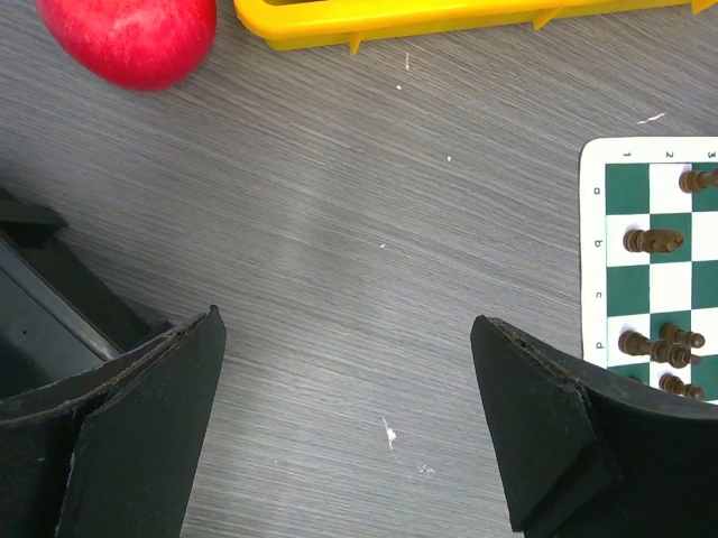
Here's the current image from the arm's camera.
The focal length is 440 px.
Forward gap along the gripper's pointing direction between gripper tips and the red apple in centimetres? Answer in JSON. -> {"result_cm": 12.6}
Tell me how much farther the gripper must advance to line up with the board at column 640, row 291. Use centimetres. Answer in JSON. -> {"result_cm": 11.1}
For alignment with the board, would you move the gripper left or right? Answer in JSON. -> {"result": "right"}
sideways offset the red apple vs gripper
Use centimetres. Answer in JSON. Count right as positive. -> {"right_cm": -9.5}
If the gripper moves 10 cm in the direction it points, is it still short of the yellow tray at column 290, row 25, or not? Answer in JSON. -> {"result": true}
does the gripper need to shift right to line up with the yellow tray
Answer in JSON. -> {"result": false}
